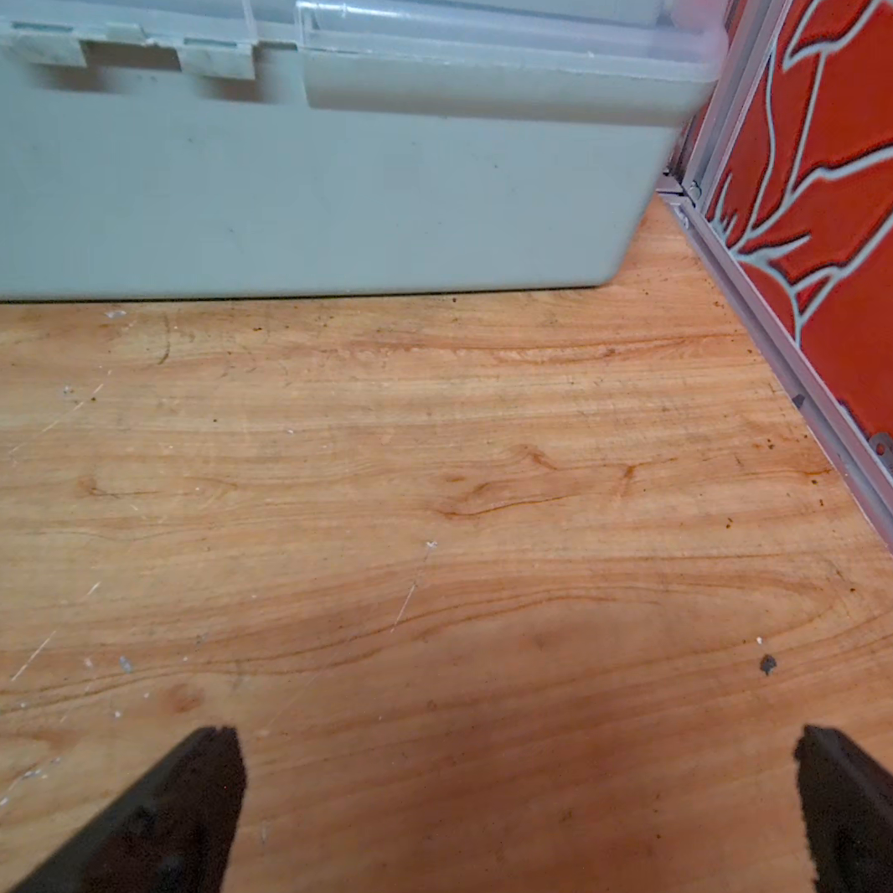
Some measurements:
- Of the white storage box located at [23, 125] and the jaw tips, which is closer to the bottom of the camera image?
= the jaw tips
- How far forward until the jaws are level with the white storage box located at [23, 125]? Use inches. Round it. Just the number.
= 6
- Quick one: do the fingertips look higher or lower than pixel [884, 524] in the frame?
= lower
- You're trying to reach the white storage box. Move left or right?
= left
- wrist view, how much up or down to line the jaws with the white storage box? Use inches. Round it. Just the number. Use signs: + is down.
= -4
